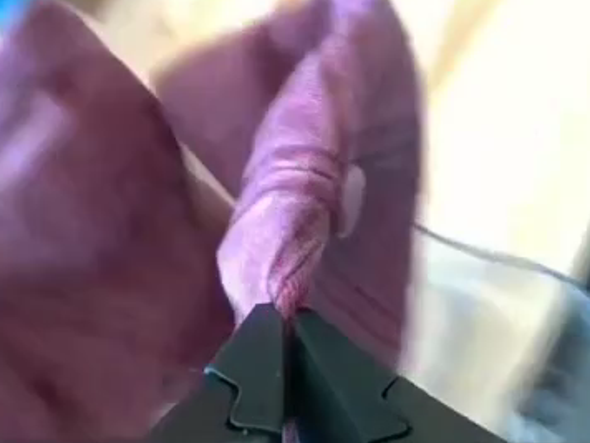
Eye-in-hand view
distance from camera to the point at column 544, row 97 (meters)	0.33
farther object (the point at column 2, row 67 | the point at column 216, row 4)	point at column 216, row 4
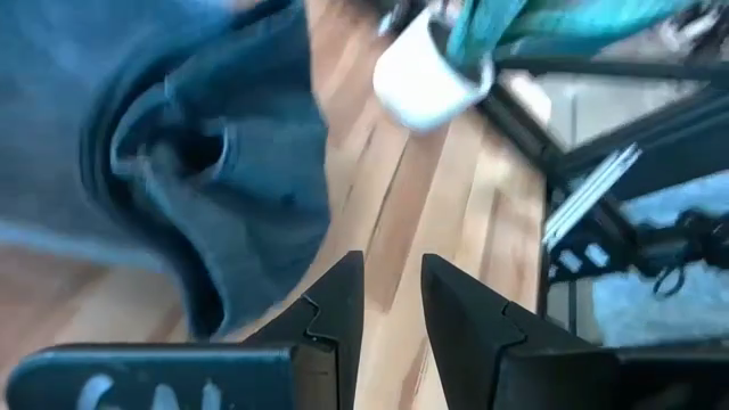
distance from camera to the point at column 212, row 314 (meters)	0.19
farther object (the point at column 85, row 325 | the point at column 209, row 357)	point at column 85, row 325
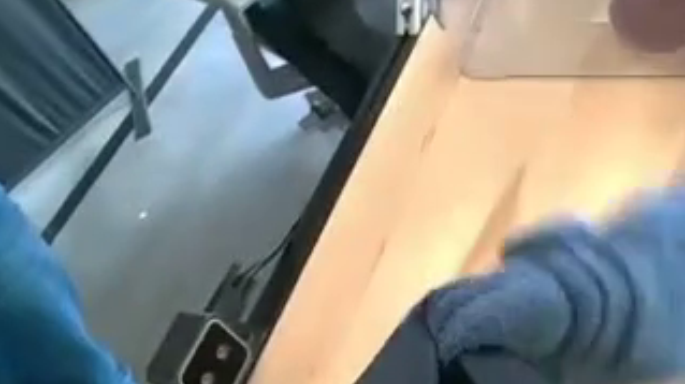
distance from camera to the point at column 93, row 123 (meters)	2.37
farther object (the point at column 638, row 166 | the point at column 509, row 121)	point at column 509, row 121
